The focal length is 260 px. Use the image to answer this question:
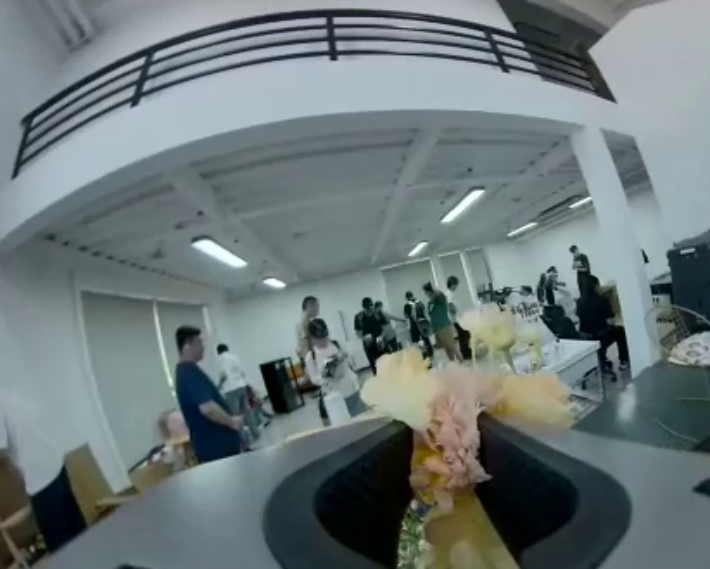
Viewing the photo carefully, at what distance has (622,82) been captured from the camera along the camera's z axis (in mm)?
1426

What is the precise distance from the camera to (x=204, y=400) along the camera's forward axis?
71.44 inches

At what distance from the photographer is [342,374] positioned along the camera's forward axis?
2206 mm

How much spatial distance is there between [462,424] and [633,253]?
105.21 inches

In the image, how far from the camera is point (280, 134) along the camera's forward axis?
1.549m

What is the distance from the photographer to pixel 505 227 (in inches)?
158.27

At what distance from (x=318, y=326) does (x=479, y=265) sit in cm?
335.7

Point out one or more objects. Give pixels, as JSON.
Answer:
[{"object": "flowers", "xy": [451, 398]}]

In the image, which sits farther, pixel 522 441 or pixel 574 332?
pixel 574 332

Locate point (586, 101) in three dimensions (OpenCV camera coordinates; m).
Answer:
(2.084, -1.870, 1.555)

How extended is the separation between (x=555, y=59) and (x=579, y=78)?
38.7 cm

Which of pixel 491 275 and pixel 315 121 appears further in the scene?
pixel 491 275

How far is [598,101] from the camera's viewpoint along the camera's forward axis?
156.8cm

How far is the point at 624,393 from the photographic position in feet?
4.051

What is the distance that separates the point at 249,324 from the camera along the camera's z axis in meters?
5.133

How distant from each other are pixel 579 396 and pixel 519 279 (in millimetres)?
2812

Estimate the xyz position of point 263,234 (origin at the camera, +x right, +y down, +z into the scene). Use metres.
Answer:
(-1.295, -0.691, 3.735)

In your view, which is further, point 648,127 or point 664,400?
point 648,127
